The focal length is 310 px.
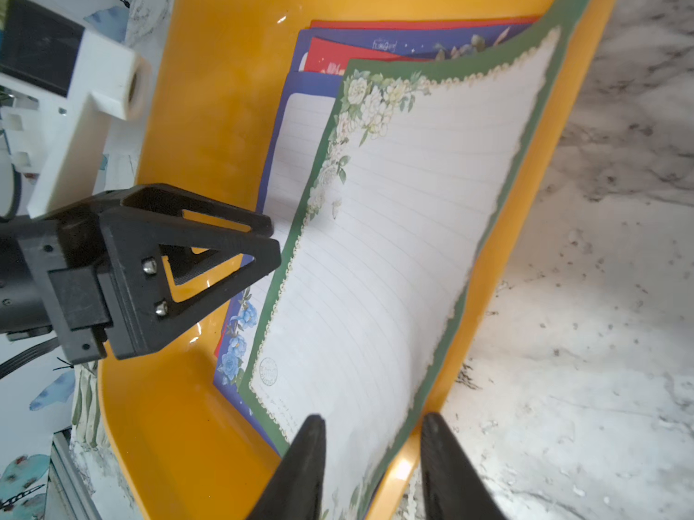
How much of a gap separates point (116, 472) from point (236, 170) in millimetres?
412

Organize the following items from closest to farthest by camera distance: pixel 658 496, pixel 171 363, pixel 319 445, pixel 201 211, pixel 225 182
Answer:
1. pixel 319 445
2. pixel 658 496
3. pixel 201 211
4. pixel 225 182
5. pixel 171 363

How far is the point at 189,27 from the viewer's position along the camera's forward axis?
0.21 m

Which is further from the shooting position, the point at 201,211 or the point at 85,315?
the point at 201,211

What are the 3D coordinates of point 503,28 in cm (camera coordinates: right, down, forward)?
(7.4, -10.2, 14.1)

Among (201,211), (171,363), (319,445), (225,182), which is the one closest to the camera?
(319,445)

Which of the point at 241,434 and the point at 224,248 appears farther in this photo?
the point at 241,434

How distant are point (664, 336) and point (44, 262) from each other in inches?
9.49

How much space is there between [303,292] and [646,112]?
7.63 inches

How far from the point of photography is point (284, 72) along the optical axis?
0.23m

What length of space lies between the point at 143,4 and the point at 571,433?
23.46 inches

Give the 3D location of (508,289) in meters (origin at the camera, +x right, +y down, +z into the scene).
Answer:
(0.082, 0.014, 0.152)

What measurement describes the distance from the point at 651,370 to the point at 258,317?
0.23 meters

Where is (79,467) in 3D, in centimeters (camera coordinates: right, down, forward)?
(-39.7, 28.9, 48.8)

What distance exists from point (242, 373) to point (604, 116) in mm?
272

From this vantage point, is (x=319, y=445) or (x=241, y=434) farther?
(x=241, y=434)

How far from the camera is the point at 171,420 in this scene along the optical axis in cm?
25.7

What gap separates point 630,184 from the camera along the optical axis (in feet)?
0.41

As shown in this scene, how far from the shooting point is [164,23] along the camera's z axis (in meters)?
0.38

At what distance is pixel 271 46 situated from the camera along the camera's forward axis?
229mm

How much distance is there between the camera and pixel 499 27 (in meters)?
0.14

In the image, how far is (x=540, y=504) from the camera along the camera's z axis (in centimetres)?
14.1

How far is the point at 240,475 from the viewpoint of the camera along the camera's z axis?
0.772 ft
